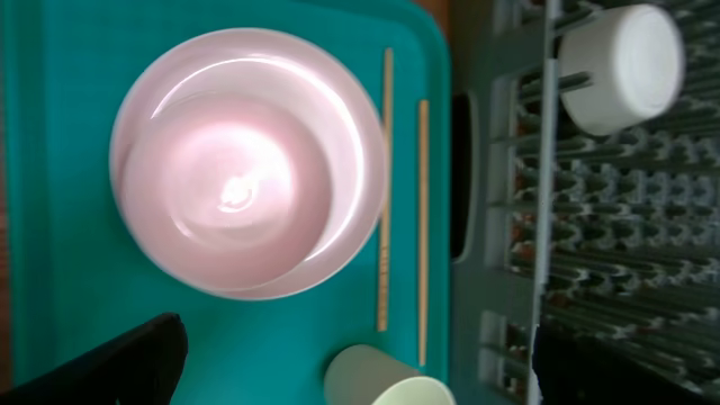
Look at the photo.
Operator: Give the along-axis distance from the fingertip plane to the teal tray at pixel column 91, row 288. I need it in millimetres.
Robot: 111 millimetres.
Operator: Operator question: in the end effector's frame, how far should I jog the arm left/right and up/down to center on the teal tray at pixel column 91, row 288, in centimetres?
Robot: 17.0 centimetres to the left and 7.7 centimetres down.
